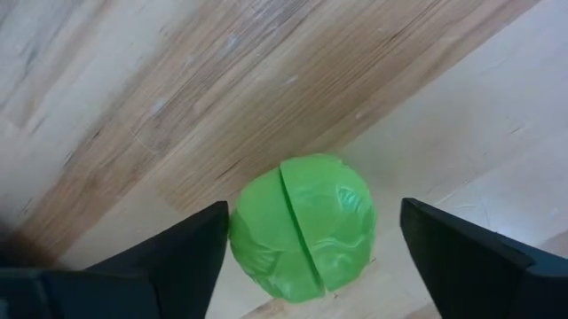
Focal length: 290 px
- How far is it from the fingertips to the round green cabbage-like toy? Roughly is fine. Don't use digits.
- One inch.
